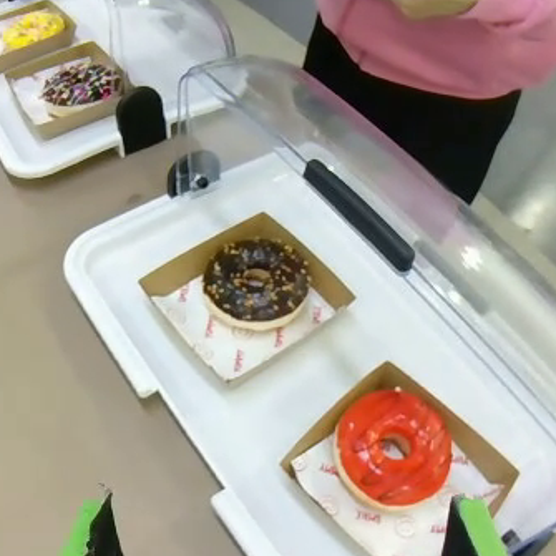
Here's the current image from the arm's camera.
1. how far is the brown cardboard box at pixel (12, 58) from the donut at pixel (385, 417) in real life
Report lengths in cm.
About 68.1 cm, straight-line.
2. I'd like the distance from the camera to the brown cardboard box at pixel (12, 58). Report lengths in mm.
It's about 708 mm away.
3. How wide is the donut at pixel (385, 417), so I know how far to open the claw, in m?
Roughly 0.088 m.
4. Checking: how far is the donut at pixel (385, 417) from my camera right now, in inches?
Estimated at 17.7 in.
